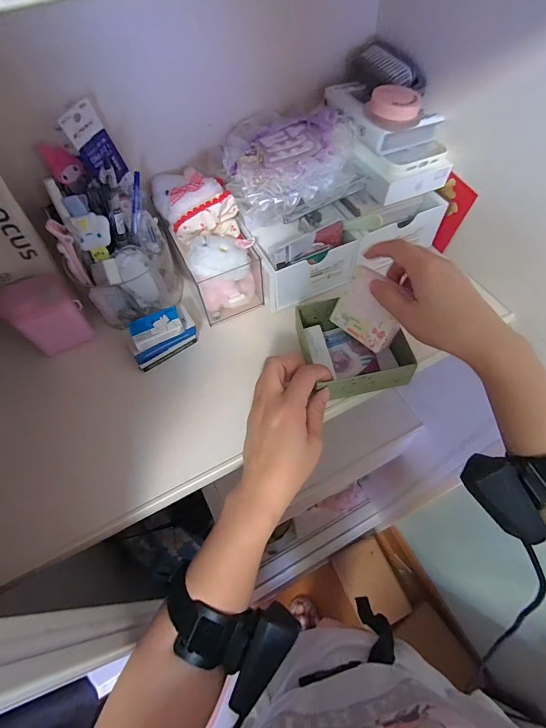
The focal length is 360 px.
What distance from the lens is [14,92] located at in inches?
12.19

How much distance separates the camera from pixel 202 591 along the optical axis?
27.2cm

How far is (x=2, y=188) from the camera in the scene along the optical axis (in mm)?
318

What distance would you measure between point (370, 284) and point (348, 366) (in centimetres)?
8.5

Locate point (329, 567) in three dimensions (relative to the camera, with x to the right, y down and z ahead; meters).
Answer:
(0.186, 0.674, 1.195)

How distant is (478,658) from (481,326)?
120.9 cm

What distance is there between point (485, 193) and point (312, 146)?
18.9 cm

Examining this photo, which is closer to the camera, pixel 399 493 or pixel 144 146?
pixel 144 146

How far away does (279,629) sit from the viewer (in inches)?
10.79

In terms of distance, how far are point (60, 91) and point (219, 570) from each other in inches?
16.93

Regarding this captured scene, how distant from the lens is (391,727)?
0.248 metres

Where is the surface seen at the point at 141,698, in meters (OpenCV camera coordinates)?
(-0.092, 0.234, 0.252)

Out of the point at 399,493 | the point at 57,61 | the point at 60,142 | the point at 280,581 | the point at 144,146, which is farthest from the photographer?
the point at 280,581

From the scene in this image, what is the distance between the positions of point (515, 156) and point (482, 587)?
0.944 metres

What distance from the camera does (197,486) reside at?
336mm

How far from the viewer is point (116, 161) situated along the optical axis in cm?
37.4

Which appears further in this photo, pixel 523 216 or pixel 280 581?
pixel 280 581

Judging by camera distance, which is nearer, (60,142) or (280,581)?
(60,142)

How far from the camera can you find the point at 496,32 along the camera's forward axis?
0.308 m

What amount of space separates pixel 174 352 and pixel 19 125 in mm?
247

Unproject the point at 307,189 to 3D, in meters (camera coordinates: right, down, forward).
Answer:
(0.035, -0.176, 0.363)

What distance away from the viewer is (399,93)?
1.167 ft

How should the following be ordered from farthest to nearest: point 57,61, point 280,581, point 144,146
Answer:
1. point 280,581
2. point 144,146
3. point 57,61
